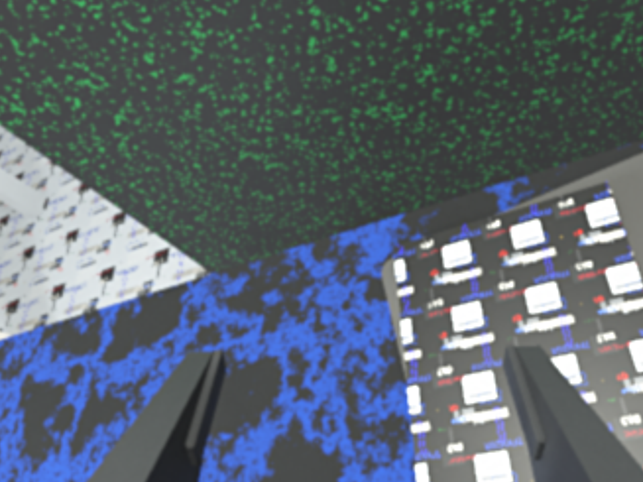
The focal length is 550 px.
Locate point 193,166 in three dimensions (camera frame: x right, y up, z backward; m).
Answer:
(-0.211, 0.121, -0.949)

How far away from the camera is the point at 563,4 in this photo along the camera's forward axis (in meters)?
0.701

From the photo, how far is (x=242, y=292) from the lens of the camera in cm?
53.2

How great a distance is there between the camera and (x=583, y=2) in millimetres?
698

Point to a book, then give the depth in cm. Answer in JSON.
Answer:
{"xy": [586, 327], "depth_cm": 33.8}

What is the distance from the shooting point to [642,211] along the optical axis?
1.241 feet

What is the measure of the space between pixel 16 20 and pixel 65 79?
0.298ft

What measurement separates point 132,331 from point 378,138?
19.59 inches

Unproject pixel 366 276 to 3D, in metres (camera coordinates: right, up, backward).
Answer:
(0.040, -0.031, -0.469)

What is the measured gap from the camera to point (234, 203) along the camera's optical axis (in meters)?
1.030

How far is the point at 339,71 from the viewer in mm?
789

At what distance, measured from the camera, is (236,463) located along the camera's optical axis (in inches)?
17.23

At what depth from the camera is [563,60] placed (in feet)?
2.516
